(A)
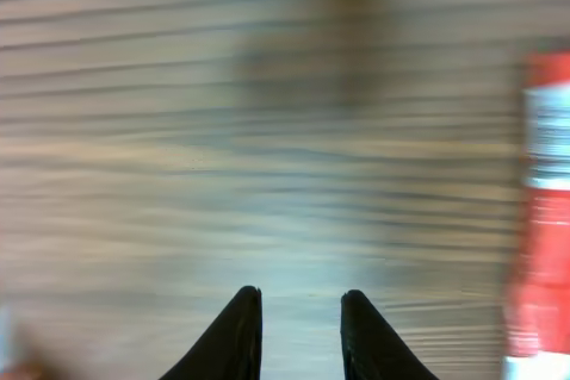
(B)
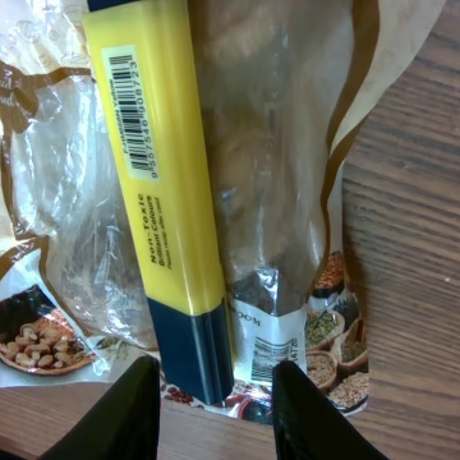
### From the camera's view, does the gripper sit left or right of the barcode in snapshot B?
Right.

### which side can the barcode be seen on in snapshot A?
Right.

